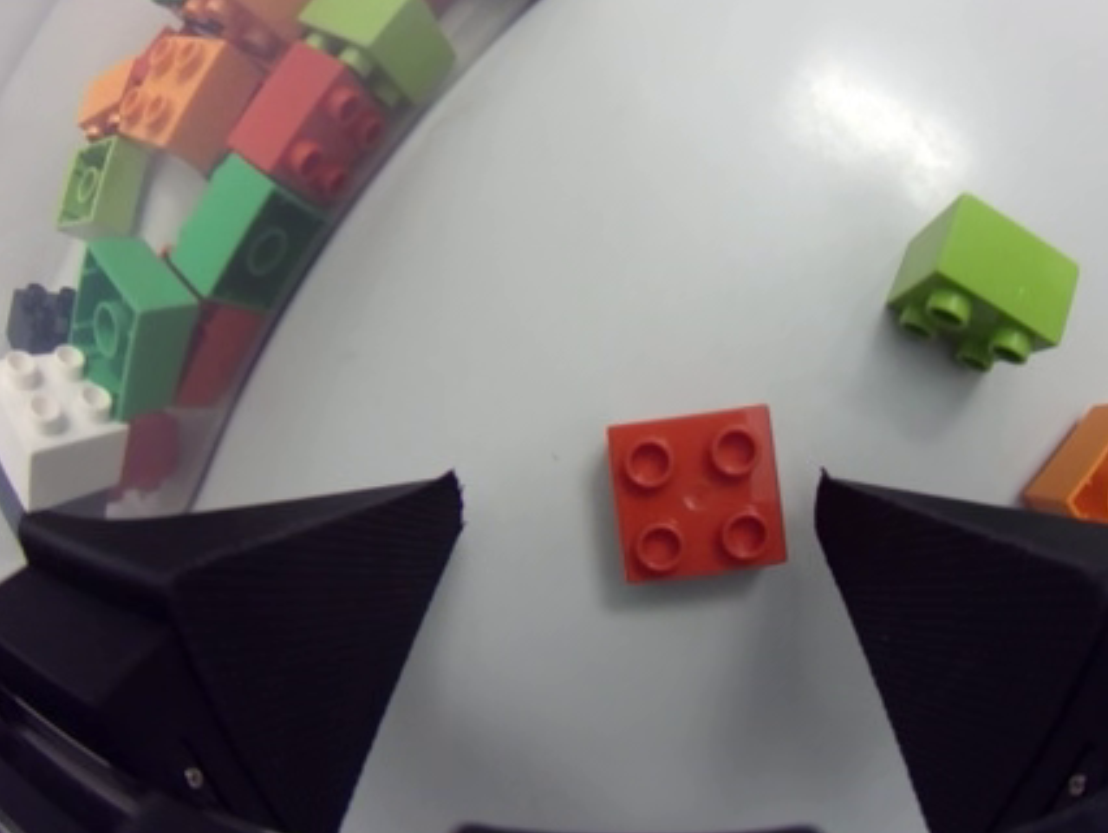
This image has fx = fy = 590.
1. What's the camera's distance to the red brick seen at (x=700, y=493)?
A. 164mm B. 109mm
B
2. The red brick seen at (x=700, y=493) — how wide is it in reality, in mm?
31mm
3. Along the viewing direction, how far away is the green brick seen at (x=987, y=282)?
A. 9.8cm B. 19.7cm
A
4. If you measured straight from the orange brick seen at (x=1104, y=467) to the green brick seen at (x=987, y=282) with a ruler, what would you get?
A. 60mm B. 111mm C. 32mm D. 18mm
A
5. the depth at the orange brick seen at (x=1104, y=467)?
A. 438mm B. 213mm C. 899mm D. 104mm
D
